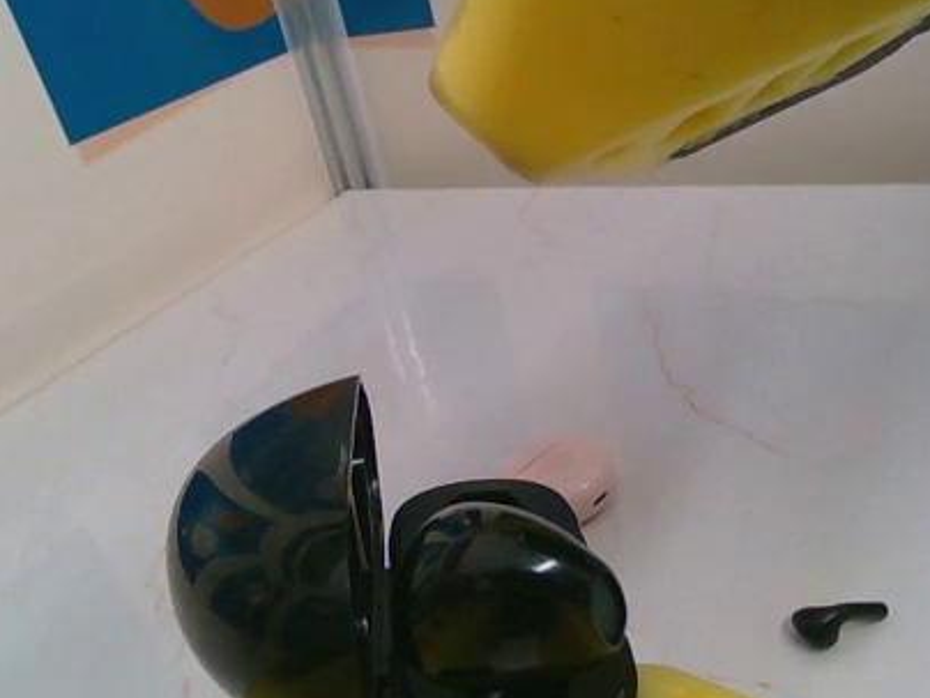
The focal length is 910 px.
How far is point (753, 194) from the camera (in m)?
0.65
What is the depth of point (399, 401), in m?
0.50
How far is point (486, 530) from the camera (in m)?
0.08
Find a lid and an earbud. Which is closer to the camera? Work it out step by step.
Lid: pixel (275, 551), depth ≈ 7.4 cm
Earbud: pixel (576, 466), depth ≈ 38.5 cm
Compare the depths: 7.4 < 38.5
Answer: lid
